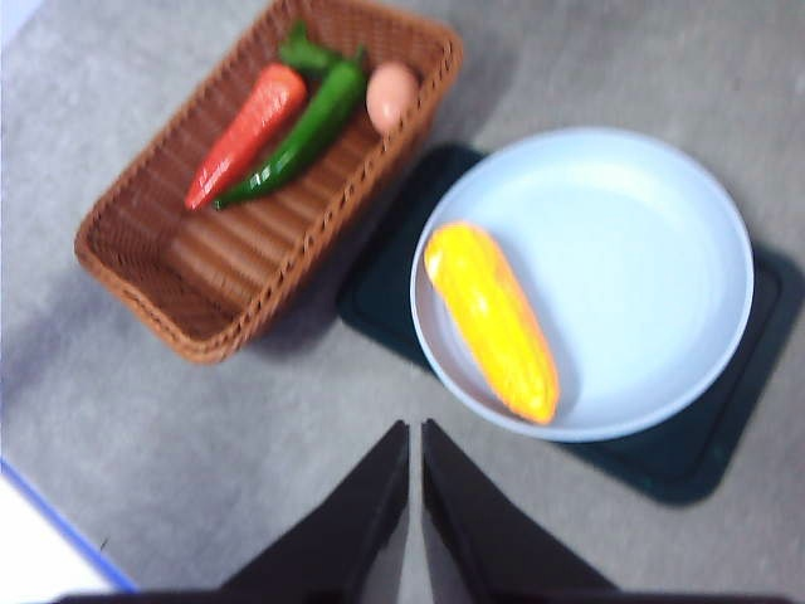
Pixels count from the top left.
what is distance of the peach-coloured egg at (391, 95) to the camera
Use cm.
41.2 centimetres

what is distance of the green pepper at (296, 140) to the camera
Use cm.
43.5 centimetres

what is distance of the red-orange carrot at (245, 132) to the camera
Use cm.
45.4 centimetres

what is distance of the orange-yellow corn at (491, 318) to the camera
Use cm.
33.7 centimetres

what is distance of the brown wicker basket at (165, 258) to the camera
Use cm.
47.7 centimetres

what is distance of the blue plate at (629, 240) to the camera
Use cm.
36.6 centimetres

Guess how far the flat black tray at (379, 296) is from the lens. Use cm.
40.8 centimetres

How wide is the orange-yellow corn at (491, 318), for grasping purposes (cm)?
4.6 centimetres

